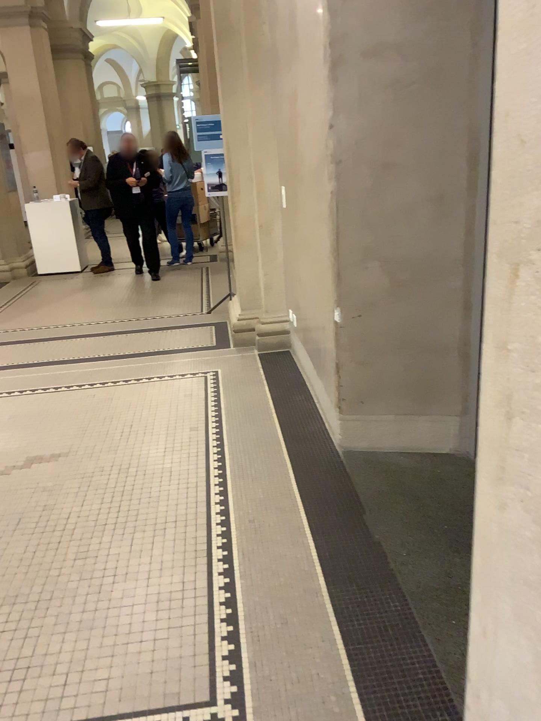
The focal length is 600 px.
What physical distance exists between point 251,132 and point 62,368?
227cm

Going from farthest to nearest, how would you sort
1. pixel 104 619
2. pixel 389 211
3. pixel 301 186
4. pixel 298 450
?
pixel 301 186 > pixel 298 450 > pixel 389 211 > pixel 104 619

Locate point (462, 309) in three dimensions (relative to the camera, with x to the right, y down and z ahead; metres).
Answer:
(0.87, -0.22, 2.74)

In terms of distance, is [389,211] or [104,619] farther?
[389,211]

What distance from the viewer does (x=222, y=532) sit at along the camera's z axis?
2480mm

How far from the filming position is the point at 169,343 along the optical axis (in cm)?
498

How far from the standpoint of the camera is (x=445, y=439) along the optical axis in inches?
118

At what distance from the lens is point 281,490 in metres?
2.77

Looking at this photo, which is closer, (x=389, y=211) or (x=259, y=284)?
(x=389, y=211)

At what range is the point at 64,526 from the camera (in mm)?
2584

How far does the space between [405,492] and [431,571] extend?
1.71 ft

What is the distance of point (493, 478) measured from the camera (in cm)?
87

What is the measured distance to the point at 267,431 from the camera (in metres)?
3.33

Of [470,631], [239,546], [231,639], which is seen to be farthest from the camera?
[239,546]

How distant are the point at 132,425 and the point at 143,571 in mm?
1378

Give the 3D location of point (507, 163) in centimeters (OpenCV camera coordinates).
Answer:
(29, -24, 74)

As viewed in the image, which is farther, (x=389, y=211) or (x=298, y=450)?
(x=298, y=450)

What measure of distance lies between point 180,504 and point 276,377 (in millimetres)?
1569

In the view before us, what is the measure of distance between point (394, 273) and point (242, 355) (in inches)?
82.3

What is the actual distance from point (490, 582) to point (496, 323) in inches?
16.4

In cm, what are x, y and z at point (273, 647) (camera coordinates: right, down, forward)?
(1, 91, 188)

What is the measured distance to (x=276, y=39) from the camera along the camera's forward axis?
3666 mm

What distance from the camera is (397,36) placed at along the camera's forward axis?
2414 mm
